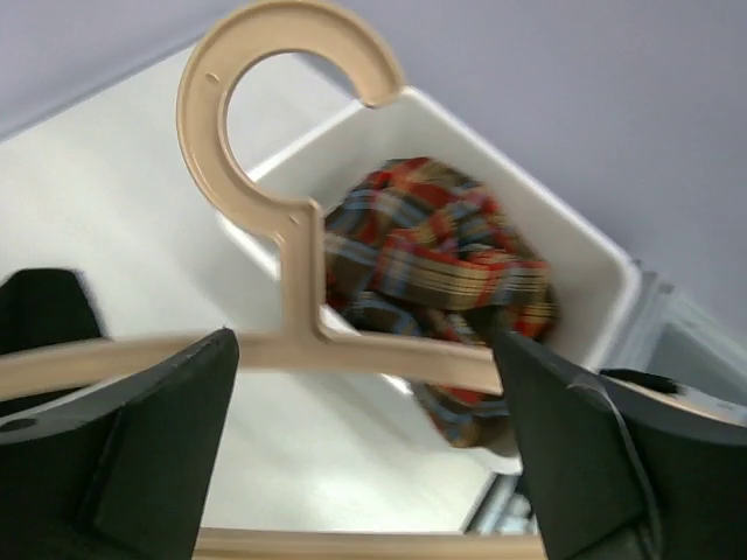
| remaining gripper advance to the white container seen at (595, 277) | 24.3 centimetres. |
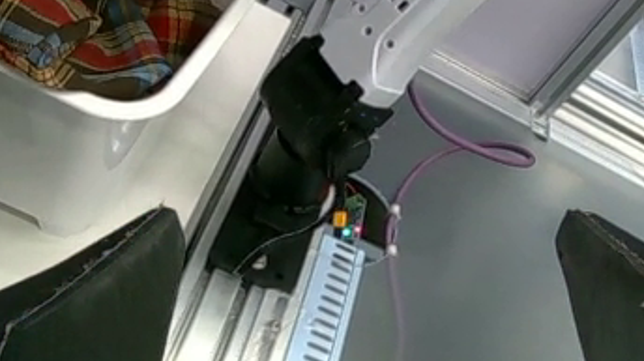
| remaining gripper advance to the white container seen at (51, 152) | 18.2 centimetres. |
